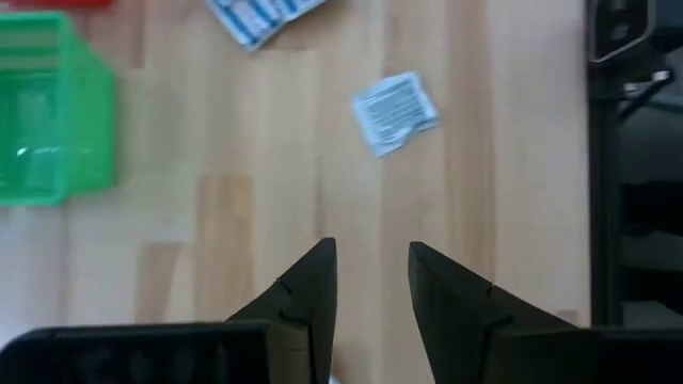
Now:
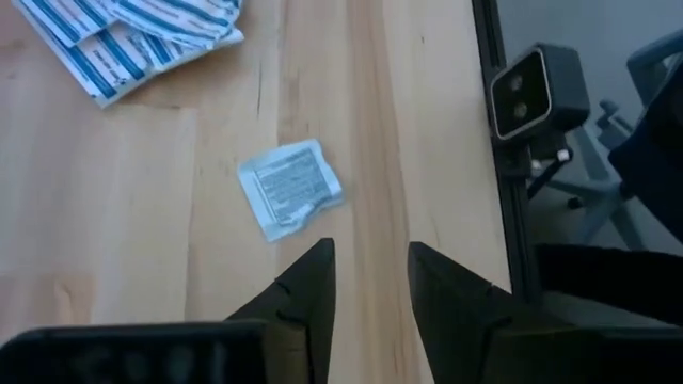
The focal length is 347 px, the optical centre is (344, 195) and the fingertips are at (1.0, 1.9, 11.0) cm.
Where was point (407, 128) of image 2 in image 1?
[499, 57]
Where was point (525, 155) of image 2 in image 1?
[620, 78]
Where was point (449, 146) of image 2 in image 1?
[540, 73]
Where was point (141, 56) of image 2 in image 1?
[274, 8]
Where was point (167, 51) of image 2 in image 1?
[293, 2]
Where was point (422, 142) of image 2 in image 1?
[515, 70]
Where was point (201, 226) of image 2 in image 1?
[324, 144]
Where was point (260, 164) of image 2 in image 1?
[369, 94]
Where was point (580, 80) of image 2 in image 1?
out of view
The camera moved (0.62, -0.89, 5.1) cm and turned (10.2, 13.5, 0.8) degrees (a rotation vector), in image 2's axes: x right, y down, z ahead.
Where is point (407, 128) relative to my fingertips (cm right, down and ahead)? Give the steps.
Match in image 1: (499, 57)
Lens distortion: small
Without the rotation = (499, 57) rotated by (-10.2, -13.5, -0.8) degrees = (402, 130)
Parallax in x = 402 - 407 = -5 px, too small to triangulate
Depth ≈ 23.0 cm
Right of the camera = (x - centre x) × depth / focal length = (407 - 344) × 23.0 / 347 = 4.2 cm
Down from the camera = (y - centre y) × depth / focal length = (128 - 195) × 23.0 / 347 = -4.4 cm
Offset = (right, down, depth) - fingertips = (4.2, -4.4, 23.0) - (1.0, 1.9, 11.0) = (3.2, -6.3, 12.0) cm
Between the fingers? no
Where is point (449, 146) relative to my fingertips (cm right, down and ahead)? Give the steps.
Match in image 1: (540, 73)
Lens distortion: small, but the parallax is too slight for a reliable depth
Depth ≈ 23.3 cm
Right of the camera = (x - centre x) × depth / focal length = (449 - 344) × 23.3 / 347 = 7.1 cm
Down from the camera = (y - centre y) × depth / focal length = (146 - 195) × 23.3 / 347 = -3.3 cm
Offset = (right, down, depth) - fingertips = (7.1, -3.3, 23.3) - (1.0, 1.9, 11.0) = (6.1, -5.2, 12.3) cm
Between the fingers? no
